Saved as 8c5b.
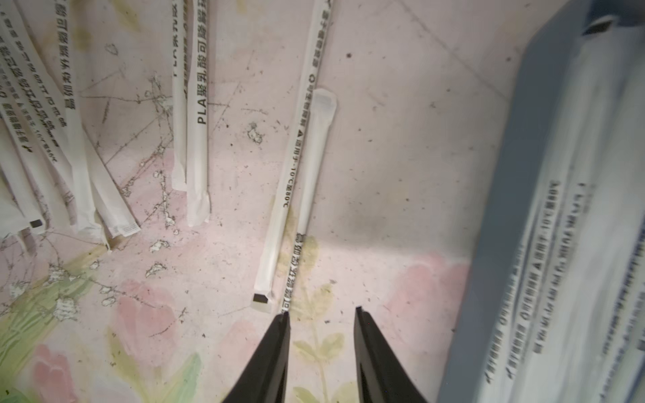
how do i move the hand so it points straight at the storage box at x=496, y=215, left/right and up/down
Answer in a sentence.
The alignment correction needed for the storage box at x=496, y=215 in the gripper frame is 9.9 centimeters to the right and 2.3 centimeters up.

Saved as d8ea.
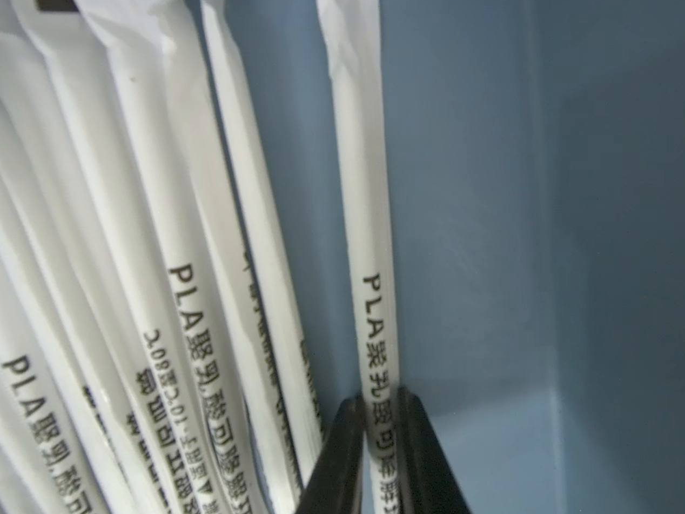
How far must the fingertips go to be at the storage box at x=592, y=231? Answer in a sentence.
Measured from the fingertips, the storage box at x=592, y=231 is 6.8 centimeters away.

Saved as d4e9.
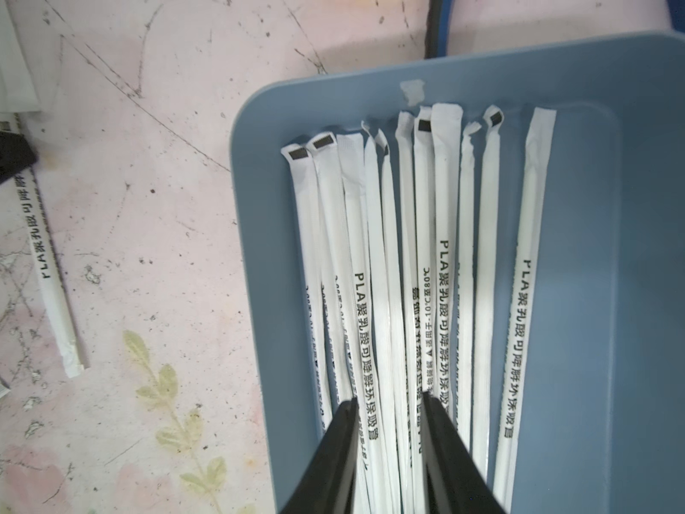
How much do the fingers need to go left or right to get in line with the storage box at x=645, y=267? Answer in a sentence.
The lateral offset of the storage box at x=645, y=267 from the gripper fingertips is 11.9 centimeters to the right.

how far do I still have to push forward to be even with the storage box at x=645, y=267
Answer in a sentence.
The fingertips would draw level with the storage box at x=645, y=267 after a forward move of 5.5 centimeters.

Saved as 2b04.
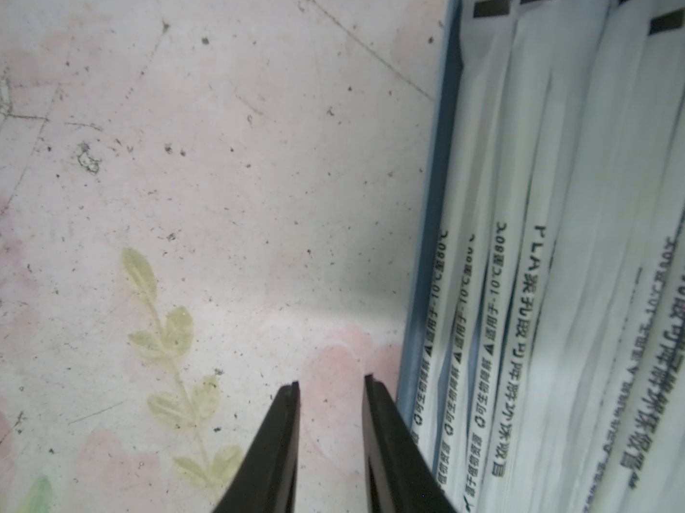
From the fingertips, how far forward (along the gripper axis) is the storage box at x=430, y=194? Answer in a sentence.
Measured along the approach axis, the fingertips are short of the storage box at x=430, y=194 by 4.4 centimeters.

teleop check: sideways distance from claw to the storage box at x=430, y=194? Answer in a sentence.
The lateral offset of the storage box at x=430, y=194 from the gripper fingertips is 3.5 centimeters to the right.

